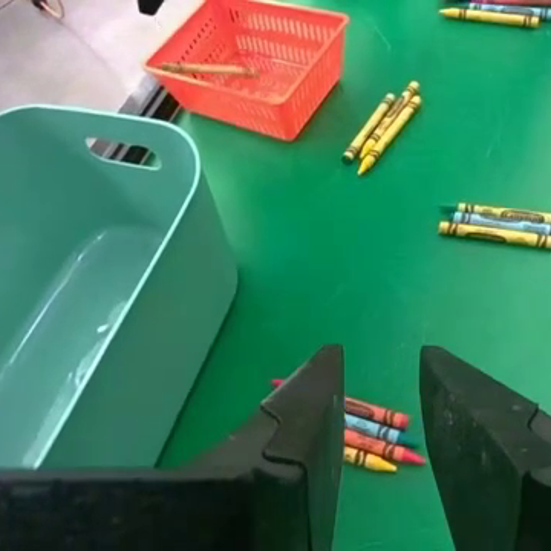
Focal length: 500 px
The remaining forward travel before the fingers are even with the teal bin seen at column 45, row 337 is 9 in.
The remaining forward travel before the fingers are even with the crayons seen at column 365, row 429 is 6 in.
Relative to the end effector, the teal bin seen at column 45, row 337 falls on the left.
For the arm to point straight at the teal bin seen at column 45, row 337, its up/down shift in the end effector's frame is 4 in down.
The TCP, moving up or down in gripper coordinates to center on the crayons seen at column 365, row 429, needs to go 5 in down.
